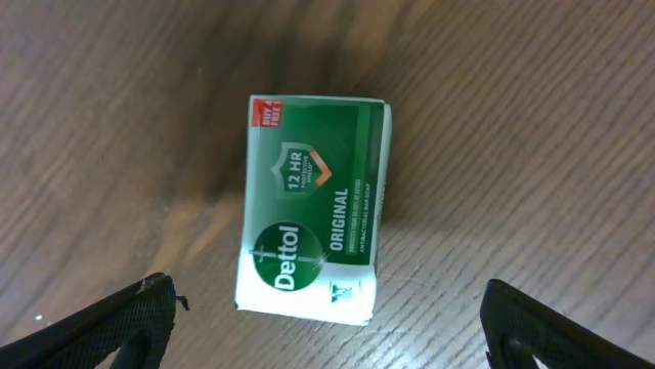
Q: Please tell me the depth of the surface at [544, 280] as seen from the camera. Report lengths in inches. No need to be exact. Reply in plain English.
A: From the lens, the surface at [544, 280] is about 6 inches away.
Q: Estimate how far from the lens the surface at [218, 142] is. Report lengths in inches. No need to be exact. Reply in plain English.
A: The camera depth at the surface at [218, 142] is 6 inches.
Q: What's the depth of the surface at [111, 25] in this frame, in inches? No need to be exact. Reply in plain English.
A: The surface at [111, 25] has a depth from the camera of 7 inches.
